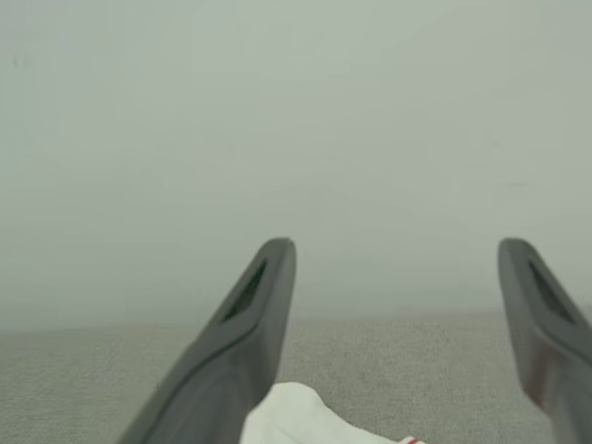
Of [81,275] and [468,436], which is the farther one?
[81,275]

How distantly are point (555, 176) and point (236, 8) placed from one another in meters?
0.400

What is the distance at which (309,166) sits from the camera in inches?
23.72

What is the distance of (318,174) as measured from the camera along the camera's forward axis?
603 millimetres

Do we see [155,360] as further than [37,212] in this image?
No

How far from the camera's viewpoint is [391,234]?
61.2 centimetres

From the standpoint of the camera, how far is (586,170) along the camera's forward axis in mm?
541

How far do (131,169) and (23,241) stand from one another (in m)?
0.186

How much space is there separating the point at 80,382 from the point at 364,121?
1.215 feet

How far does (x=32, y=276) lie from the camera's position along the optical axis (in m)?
0.730

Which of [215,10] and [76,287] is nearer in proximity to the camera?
[215,10]

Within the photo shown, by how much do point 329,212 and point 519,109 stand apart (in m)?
0.250

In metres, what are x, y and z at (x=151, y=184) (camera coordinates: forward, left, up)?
(0.648, 0.167, 0.045)

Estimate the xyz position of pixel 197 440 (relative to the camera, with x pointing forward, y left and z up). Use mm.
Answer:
(73, 13, -30)

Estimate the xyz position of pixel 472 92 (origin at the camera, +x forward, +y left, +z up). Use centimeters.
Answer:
(53.7, -19.4, 14.4)

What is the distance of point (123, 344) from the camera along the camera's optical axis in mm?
498

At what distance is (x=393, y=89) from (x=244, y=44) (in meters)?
0.167

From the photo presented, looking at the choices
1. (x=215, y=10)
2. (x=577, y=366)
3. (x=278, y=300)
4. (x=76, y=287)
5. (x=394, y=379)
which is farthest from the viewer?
(x=76, y=287)

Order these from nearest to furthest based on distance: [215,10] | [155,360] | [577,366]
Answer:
[577,366] → [155,360] → [215,10]

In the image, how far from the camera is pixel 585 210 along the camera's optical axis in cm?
55.7

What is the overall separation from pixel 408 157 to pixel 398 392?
0.298 m

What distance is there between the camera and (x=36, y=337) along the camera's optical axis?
1.815ft

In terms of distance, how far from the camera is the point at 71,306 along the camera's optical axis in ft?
2.415
